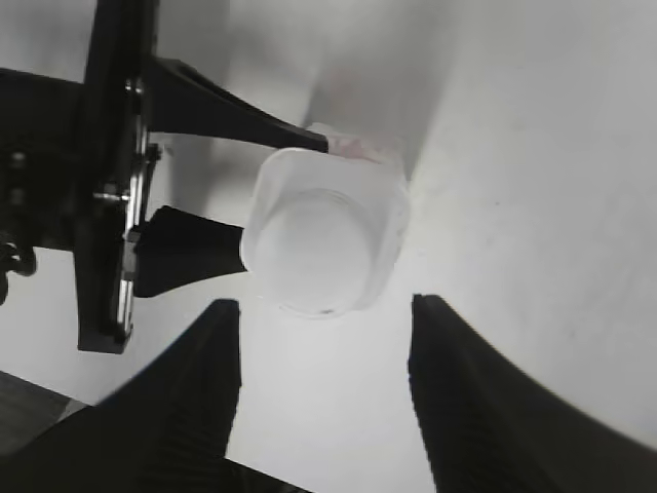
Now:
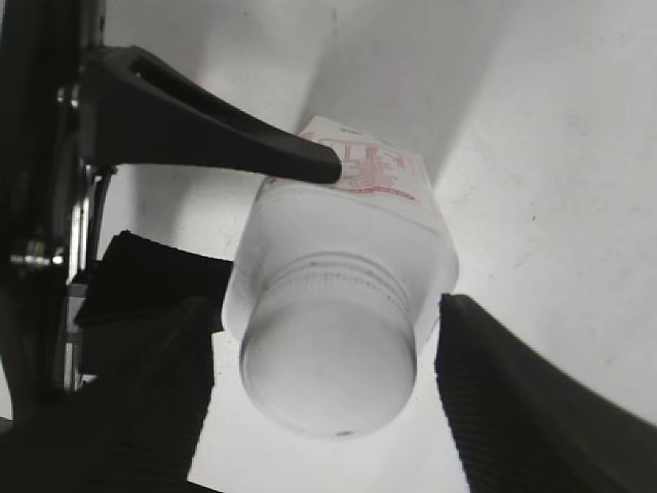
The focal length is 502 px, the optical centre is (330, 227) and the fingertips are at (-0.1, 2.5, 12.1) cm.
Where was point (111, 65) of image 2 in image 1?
[163, 63]
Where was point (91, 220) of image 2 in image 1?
[142, 190]
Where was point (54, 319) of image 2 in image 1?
[114, 260]
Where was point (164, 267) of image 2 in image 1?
[196, 228]
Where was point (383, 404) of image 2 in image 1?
[352, 285]
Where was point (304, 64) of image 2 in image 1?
[305, 81]
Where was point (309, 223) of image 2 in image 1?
[303, 171]
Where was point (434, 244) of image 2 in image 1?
[394, 187]
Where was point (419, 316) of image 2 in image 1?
[382, 240]
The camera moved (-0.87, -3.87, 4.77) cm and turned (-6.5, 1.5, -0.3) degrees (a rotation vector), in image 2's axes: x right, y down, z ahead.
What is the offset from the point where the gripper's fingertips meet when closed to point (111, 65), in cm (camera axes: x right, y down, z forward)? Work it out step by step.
In image 1: (163, 63)
Lens distortion: small
With the camera's turn undone = (163, 63) rotated by (6.5, -1.5, 0.3) degrees = (141, -6)
Disparity in y = -6 - 65 = -71 px
Pixels from centre = -6 - 227 = -233 px
Depth = (focal length × move down - pixels from centre × move ahead) / disparity = (502 × (-3.87) - (-233) × 4.77) / (-71) = (-1942.74 - (-1111.41)) / (-71) = -831.33 / (-71) = 11.7 cm
Right of the camera = (x - centre x) × depth / focal length = (111 - 330) × 11.7 / 502 = -5.1 cm
Down from the camera = (y - centre y) × depth / focal length = (65 - 227) × 11.7 / 502 = -3.8 cm
From the fingertips = (right, down, depth) - fingertips = (-5.1, -3.8, 11.7) - (-0.1, 2.5, 12.1) = (-5.0, -6.3, -0.4) cm
If I closed now, would that point be between the fingertips? no
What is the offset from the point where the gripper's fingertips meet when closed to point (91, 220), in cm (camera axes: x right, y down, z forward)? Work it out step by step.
In image 1: (142, 190)
Lens distortion: small
With the camera's turn undone = (142, 190) rotated by (6.5, -1.5, 0.3) degrees = (124, 130)
Disparity in y = 130 - 220 = -90 px
Pixels from centre = 130 - 227 = -97 px
Depth = (focal length × move down - pixels from centre × move ahead) / disparity = (502 × (-3.87) - (-97) × 4.77) / (-90) = (-1942.74 - (-462.69)) / (-90) = -1480.05 / (-90) = 16.4 cm
Right of the camera = (x - centre x) × depth / focal length = (91 - 330) × 16.4 / 502 = -7.8 cm
Down from the camera = (y - centre y) × depth / focal length = (220 - 227) × 16.4 / 502 = -0.2 cm
From the fingertips = (right, down, depth) - fingertips = (-7.8, -0.2, 16.4) - (-0.1, 2.5, 12.1) = (-7.7, -2.7, 4.3) cm
If I closed now, would that point be between the fingertips? no
